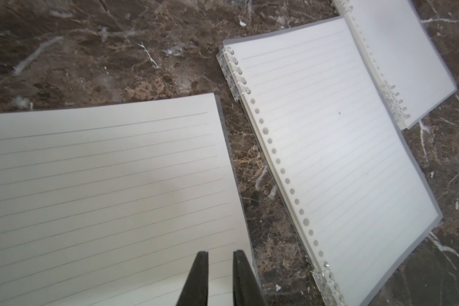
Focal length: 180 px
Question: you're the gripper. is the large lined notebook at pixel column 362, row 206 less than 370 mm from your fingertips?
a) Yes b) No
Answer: a

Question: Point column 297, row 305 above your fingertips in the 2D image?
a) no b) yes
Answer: a

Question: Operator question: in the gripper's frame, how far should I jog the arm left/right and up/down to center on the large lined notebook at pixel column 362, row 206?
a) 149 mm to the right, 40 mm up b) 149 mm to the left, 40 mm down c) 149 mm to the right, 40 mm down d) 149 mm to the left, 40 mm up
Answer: c

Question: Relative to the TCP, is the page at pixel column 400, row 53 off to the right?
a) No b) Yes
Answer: b

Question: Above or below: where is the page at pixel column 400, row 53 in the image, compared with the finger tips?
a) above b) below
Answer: a

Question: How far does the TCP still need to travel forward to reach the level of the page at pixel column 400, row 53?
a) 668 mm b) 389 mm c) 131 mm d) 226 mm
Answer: d

